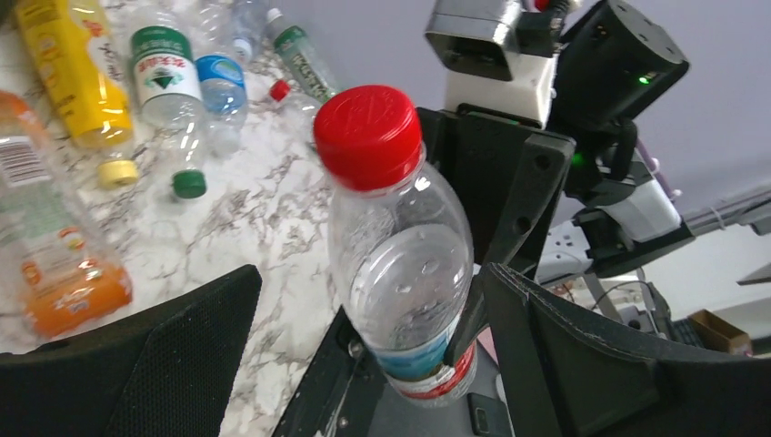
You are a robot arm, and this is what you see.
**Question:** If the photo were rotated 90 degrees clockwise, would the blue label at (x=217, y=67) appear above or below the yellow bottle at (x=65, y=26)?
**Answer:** Below.

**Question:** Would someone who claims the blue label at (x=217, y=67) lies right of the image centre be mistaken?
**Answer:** Yes.

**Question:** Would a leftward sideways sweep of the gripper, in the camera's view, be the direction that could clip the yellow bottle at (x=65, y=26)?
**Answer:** Yes.

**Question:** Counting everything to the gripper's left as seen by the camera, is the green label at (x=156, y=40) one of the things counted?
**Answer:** Yes.

